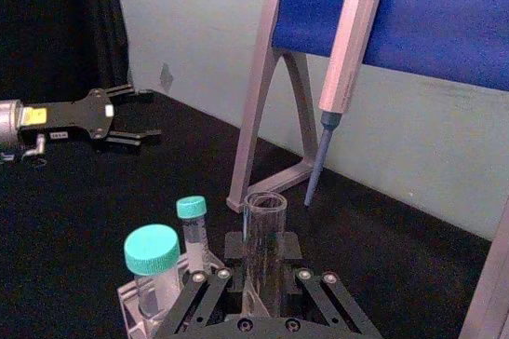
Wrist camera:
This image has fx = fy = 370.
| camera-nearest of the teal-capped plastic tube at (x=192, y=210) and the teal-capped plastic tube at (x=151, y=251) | teal-capped plastic tube at (x=151, y=251) |
